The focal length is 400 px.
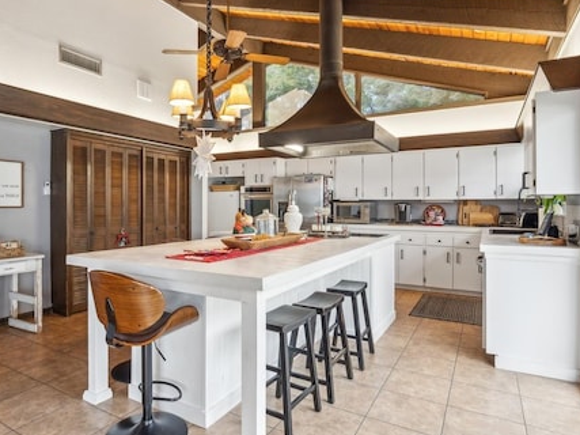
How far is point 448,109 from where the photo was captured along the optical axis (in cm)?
624

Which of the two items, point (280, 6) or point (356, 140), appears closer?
point (356, 140)

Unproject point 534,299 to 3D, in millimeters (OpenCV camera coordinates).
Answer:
(1797, 609, 3228)

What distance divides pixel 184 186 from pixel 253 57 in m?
3.08

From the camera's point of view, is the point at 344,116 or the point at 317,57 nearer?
the point at 344,116

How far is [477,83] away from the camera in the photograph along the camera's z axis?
5966 millimetres

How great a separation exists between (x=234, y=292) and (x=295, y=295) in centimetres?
135

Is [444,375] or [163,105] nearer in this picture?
[444,375]

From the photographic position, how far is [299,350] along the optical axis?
253 centimetres

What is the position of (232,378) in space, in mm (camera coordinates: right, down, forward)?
(-366, 1007, 2525)

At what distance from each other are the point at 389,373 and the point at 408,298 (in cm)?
268

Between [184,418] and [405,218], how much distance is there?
16.6 feet

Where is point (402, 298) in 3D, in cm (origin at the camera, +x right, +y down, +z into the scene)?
(150, 109, 570)

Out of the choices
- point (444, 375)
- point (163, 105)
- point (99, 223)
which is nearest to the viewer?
point (444, 375)

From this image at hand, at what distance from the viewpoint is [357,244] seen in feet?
11.0

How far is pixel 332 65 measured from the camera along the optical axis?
13.8 feet

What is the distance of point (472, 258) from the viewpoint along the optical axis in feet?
19.1

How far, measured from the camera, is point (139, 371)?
254cm

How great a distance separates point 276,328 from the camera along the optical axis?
221 cm

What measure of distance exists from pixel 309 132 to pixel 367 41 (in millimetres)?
2501

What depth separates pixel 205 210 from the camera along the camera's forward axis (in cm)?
686

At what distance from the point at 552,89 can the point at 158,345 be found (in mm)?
3275

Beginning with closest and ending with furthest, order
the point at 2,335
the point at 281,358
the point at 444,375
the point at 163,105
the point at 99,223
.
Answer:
the point at 281,358
the point at 444,375
the point at 2,335
the point at 99,223
the point at 163,105
